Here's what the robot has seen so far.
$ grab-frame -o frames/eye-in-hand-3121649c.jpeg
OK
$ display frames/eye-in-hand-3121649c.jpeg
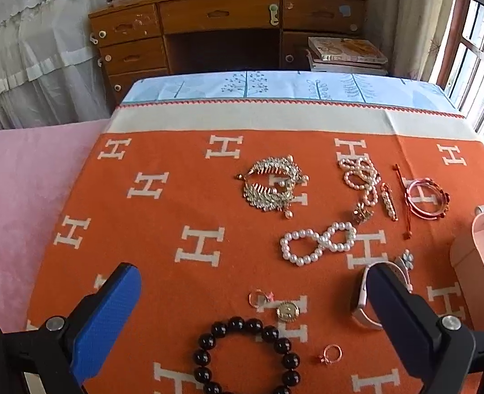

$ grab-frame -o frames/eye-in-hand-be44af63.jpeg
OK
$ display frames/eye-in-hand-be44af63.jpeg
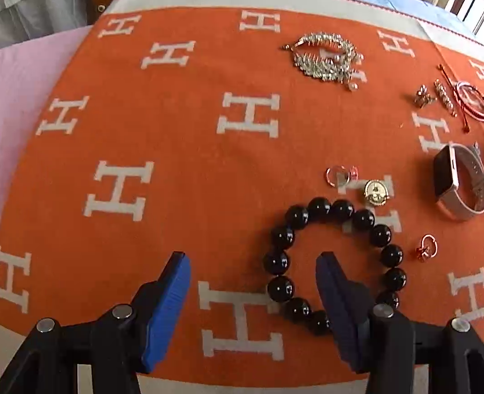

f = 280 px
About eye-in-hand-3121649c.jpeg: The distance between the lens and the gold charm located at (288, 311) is 233 mm.
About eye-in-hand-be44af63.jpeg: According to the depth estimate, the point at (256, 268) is 161 mm from the camera.
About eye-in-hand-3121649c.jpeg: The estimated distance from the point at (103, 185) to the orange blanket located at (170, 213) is 119 mm.
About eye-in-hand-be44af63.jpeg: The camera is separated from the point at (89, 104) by 215 mm.
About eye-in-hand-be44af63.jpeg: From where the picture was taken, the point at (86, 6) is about 920 mm away.
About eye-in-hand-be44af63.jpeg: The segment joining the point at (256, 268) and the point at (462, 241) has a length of 165 mm.
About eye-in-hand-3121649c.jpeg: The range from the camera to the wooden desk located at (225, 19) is 939 mm.
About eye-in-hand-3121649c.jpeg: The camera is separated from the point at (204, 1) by 882 mm.
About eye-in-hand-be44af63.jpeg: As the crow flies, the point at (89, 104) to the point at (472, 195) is 352 mm.
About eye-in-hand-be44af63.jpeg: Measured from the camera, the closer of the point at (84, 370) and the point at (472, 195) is the point at (84, 370).
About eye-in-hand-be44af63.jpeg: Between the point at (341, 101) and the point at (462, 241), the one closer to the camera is the point at (462, 241).
